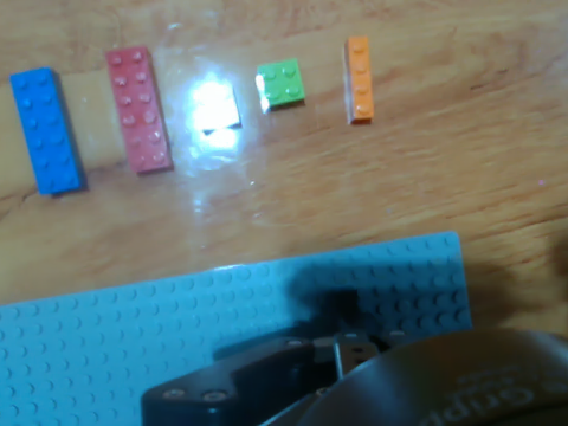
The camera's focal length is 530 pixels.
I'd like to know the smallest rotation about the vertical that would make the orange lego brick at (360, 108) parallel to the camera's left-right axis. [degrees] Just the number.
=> 86
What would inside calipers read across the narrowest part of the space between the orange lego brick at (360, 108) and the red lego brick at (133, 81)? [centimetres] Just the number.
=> 7
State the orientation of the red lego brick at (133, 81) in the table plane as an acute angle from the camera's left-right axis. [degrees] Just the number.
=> 79
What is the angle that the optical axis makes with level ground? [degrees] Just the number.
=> 86
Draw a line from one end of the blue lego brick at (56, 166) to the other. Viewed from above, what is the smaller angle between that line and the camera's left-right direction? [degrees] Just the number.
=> 77
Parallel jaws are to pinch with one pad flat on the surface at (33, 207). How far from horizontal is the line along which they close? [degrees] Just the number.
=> 90
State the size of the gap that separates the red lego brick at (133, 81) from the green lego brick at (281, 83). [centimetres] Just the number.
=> 4
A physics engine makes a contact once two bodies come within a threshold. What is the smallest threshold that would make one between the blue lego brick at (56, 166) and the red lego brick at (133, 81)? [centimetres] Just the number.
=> 2
